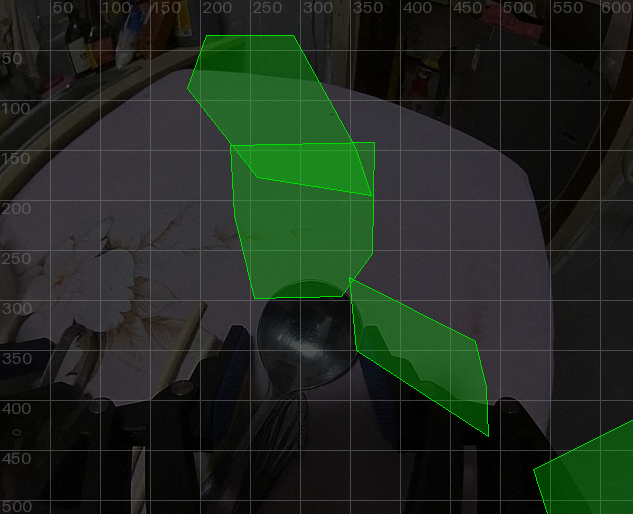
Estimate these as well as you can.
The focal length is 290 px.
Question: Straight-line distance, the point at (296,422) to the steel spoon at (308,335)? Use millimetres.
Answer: 36

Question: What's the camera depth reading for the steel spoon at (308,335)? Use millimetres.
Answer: 113

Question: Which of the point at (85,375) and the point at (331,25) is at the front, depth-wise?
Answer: point at (85,375)

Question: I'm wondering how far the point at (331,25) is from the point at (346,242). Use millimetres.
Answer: 567

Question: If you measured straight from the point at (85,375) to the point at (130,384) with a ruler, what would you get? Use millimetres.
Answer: 30

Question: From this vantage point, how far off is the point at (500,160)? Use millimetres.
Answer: 226

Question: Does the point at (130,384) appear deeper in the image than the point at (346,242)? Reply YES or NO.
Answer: NO

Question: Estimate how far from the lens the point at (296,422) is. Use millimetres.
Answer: 100

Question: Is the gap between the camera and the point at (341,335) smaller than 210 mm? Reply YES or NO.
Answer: YES

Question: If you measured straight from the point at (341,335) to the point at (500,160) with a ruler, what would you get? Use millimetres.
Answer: 236

